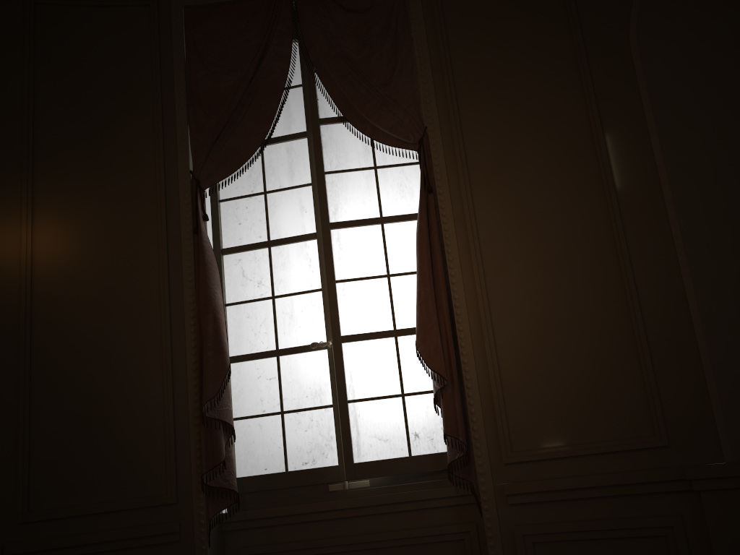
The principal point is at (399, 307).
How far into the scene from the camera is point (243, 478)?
3316 millimetres

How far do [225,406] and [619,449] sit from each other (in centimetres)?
183

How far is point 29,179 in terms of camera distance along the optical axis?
10.9 feet

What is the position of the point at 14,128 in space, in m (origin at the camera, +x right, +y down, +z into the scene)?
(-2.03, -0.94, 3.37)

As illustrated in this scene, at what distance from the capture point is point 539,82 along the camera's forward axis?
3059 millimetres

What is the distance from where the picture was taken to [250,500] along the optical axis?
10.8 ft

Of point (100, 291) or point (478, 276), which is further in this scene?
point (100, 291)

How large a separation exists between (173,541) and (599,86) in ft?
9.46

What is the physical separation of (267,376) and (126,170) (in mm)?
1345

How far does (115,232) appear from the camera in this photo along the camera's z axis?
3348mm

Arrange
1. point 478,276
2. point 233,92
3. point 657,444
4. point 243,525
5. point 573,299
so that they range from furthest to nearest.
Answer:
point 233,92 → point 243,525 → point 478,276 → point 573,299 → point 657,444

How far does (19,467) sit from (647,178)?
310 centimetres

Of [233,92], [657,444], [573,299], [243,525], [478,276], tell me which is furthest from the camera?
[233,92]

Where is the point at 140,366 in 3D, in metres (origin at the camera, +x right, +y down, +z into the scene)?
(-1.29, 0.29, 3.20)

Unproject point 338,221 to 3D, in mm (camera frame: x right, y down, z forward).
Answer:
(-328, -460, 3444)

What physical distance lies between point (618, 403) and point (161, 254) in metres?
2.35

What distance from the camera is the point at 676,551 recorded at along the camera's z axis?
8.10 ft

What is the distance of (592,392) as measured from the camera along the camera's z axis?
2732 mm

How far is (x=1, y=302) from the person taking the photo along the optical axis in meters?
3.14

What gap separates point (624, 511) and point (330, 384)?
1547 mm

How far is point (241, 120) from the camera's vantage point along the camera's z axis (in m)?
3.48

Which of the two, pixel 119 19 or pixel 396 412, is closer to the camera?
pixel 396 412
